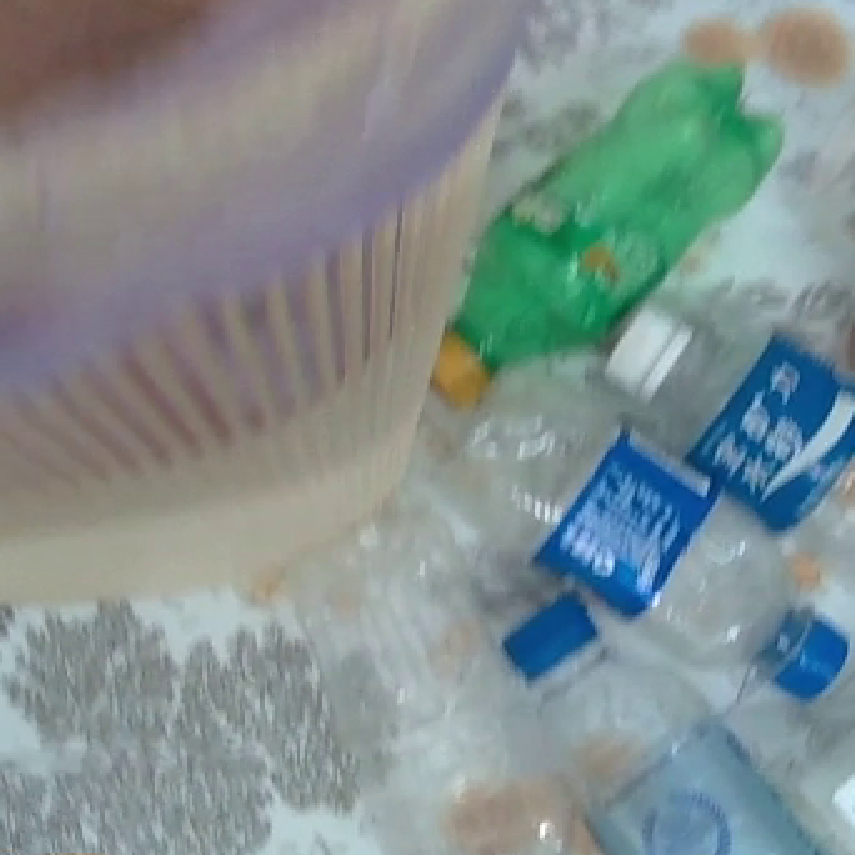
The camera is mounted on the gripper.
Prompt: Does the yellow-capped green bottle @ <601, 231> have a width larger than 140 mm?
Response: No

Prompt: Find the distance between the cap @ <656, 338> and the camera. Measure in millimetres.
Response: Approx. 356 mm

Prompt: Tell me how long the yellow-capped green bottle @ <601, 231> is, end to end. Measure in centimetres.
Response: Approx. 15.9 cm

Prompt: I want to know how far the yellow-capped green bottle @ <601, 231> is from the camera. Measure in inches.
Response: Approx. 13.8 in

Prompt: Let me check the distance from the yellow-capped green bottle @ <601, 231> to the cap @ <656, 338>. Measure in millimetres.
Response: Approx. 43 mm

